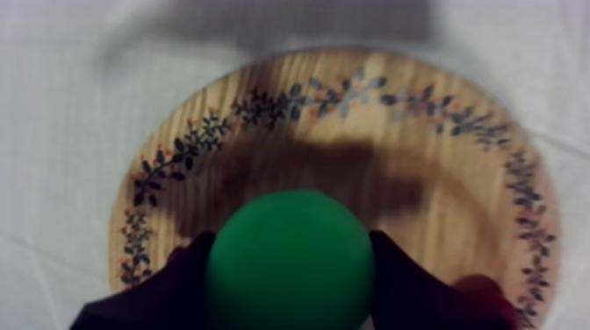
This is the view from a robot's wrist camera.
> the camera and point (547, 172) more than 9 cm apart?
Yep
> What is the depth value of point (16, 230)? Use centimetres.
20.5 cm
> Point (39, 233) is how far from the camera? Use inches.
8.0 in
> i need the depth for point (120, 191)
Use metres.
0.183 m
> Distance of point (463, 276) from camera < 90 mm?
Nope
